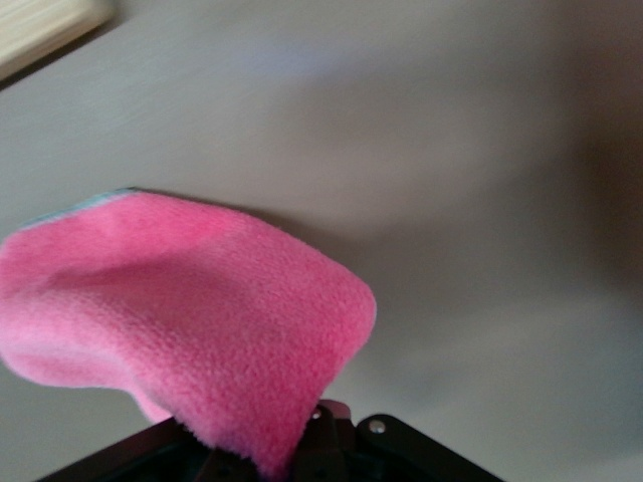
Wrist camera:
farther item, the spot at pixel [533, 453] vs the spot at pixel [467, 17] - The spot at pixel [533, 453]
the spot at pixel [588, 241]–the spot at pixel [533, 453] distance - 14 cm
the spot at pixel [572, 464] vs the spot at pixel [277, 264] closest - The spot at pixel [277, 264]
nearest pick (the spot at pixel [267, 79], the spot at pixel [588, 241]) - The spot at pixel [267, 79]
the spot at pixel [415, 258] camera range - 19 cm
